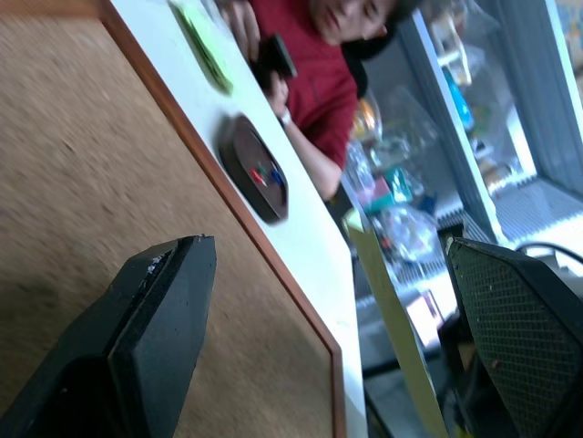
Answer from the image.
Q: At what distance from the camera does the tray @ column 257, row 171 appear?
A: About 12.3 inches.
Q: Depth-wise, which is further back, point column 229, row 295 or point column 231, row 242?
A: Point column 231, row 242.
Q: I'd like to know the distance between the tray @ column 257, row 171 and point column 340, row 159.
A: About 25.0 inches.
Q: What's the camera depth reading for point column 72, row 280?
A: About 4.3 inches.
